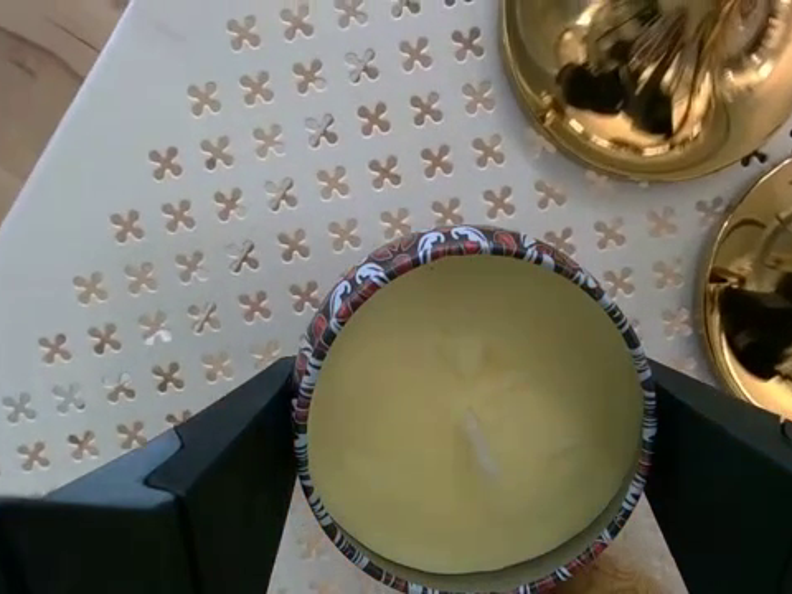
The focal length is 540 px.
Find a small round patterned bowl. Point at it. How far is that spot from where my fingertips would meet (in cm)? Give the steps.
Where the fingertips would meet: pixel (473, 387), depth ≈ 10.9 cm
Small round patterned bowl: pixel (484, 248), depth ≈ 8.1 cm
Forward = object depth − fingertip depth = 8.1 − 10.9 = -2.8 cm
Right of the fingertips ≈ -0.1 cm
Down from the fingertips ≈ -2.6 cm
Straight-line distance = √(forward² + right² + down²) = √((-2.8)² + (-0.1)² + (-2.6)²) = 3.8 cm
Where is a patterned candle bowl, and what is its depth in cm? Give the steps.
Pixel: (474, 406)
Edge pixels: (294, 409), (654, 409)
Apparent size = 654 − 294 = 360 px
Physical size ≈ 5.8 cm
Depth = focal length × physical size ÷ apparent size = 540 × 5.8 ÷ 360 = 8.7 cm
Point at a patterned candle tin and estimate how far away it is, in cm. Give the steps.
Pixel: (421, 248)
Edge pixels: (294, 410), (654, 410)
Apparent size = 654 − 294 = 360 px
Physical size ≈ 5.8 cm
Depth = focal length × physical size ÷ apparent size = 540 × 5.8 ÷ 360 = 8.7 cm
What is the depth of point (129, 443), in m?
0.120
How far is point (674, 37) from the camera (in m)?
0.102
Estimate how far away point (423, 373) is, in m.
0.088
